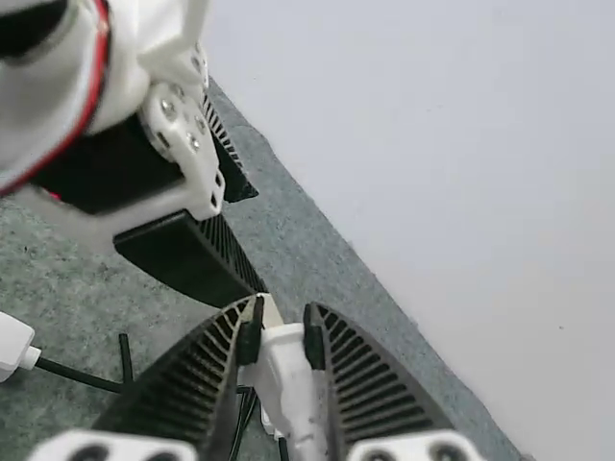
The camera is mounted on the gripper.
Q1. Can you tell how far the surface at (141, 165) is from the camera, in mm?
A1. 107 millimetres

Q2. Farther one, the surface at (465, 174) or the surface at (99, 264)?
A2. The surface at (465, 174)

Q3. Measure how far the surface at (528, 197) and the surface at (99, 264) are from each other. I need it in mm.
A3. 390 millimetres

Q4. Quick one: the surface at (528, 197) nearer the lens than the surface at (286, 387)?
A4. No

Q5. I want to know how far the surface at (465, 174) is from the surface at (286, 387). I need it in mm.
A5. 399 millimetres

